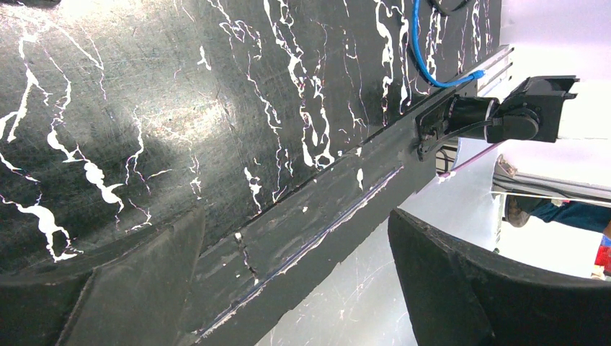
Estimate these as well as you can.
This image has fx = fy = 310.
dist the spot at pixel 78,148 to the spot at pixel 253,324, in mm?
Answer: 211 millimetres.
Depth check: is the spot at pixel 253,324 in front of the spot at pixel 58,152 from the camera's point of view? (Y/N)
Answer: N.
How long would a straight line from the spot at pixel 511,143 to the spot at pixel 417,288 be, in mm?
Answer: 772 millimetres.
From the camera's point of view, which is nearer: the spot at pixel 425,158 or the spot at pixel 511,143?
Answer: The spot at pixel 425,158.
How far is the spot at pixel 417,288 from where the picture was taken, in mm?
Answer: 113 millimetres.
